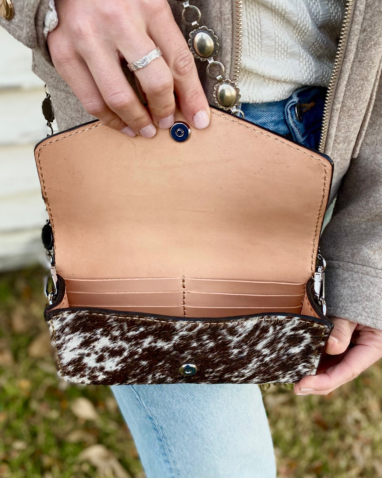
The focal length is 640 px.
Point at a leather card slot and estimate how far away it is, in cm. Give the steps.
Location: (243, 286)
Edge pixels: (184, 285), (303, 289)
Span in the image = √((303 − 184)² + (289 − 285)²) = 119 px
Actual span ≈ 8.5 cm
Distance = focal length × actual span / span in the image = 640 × 8.5 / 119 = 45.7 cm
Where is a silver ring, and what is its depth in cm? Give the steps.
Location: (145, 59)
Edge pixels: (129, 69), (160, 50)
Span in the image = √((160 − 129)² + (69 − 50)²) = 36 px
Actual span ≈ 2.1 cm
Distance = focal length × actual span / span in the image = 640 × 2.1 / 36 = 37.3 cm
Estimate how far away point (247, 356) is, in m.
0.44
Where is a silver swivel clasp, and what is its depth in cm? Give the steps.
Location: (320, 282)
Edge pixels: (319, 252), (324, 315)
Span in the image = √((324 − 319)² + (315 − 252)²) = 63 px
Actual span ≈ 4.5 cm
Distance = focal length × actual span / span in the image = 640 × 4.5 / 63 = 45.7 cm
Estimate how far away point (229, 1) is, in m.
0.40
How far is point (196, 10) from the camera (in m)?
0.41
